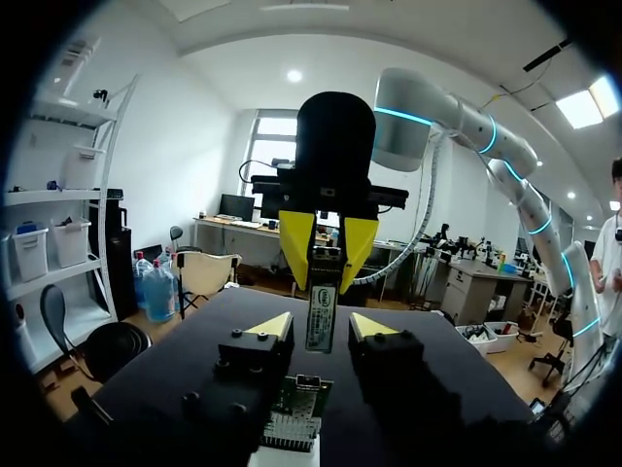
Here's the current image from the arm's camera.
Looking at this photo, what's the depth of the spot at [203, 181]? approximately 2.48 m
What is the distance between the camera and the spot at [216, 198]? approximately 2.89 m
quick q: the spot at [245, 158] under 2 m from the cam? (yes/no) no
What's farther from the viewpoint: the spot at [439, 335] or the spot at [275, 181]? the spot at [439, 335]
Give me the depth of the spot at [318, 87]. approximately 2.06 m
